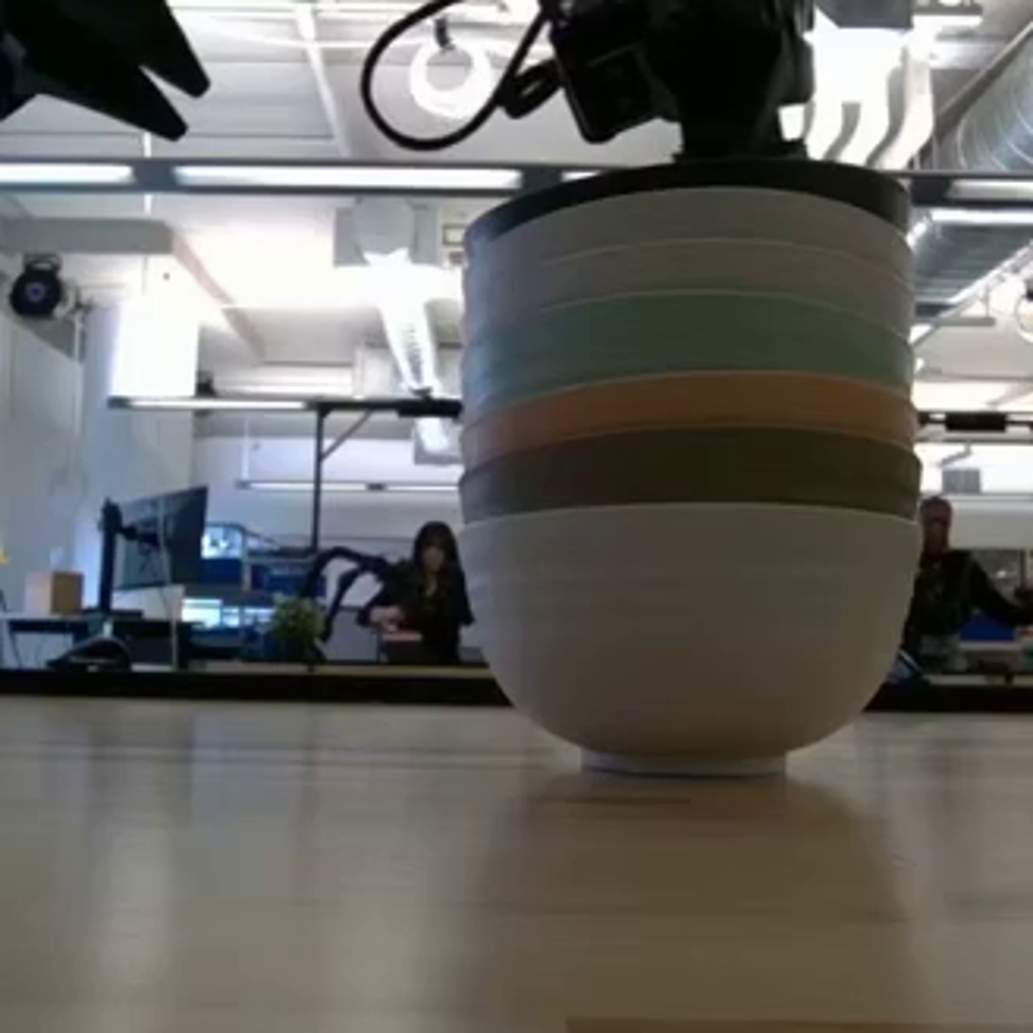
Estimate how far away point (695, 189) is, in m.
0.418
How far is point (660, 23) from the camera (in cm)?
44.4
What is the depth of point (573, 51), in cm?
46.4
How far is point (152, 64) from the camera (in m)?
0.447
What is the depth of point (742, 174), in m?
0.415
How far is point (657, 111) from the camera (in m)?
0.492
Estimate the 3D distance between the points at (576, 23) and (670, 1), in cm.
4.2
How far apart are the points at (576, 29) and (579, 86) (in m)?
0.025
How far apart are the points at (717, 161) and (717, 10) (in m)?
0.058
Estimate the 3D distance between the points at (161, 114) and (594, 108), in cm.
20.6
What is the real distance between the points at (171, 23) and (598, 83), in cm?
19.2
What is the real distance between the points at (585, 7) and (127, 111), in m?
0.217
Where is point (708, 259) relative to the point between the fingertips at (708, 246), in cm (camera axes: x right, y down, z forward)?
0.2, 0.2, 1.0
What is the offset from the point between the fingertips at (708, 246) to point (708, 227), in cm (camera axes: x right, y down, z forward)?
-0.3, -0.4, -1.3
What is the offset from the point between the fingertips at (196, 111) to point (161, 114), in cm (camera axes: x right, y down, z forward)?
-1.9, -0.2, 0.9
